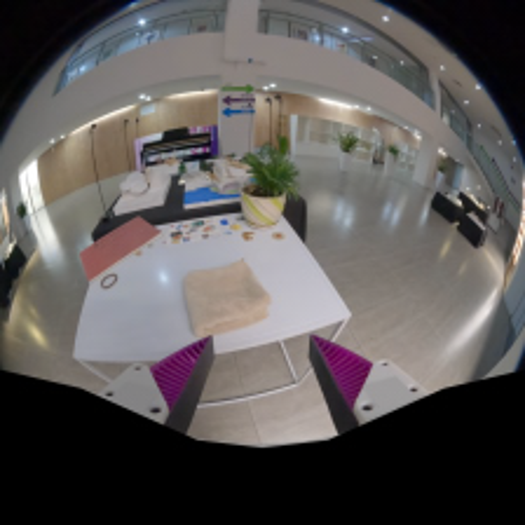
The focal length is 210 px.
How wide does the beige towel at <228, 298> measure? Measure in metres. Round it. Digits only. 0.19
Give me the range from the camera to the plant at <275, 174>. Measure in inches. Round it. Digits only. 26
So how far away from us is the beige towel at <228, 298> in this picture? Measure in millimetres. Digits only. 492
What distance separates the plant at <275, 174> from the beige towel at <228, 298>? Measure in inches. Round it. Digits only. 18
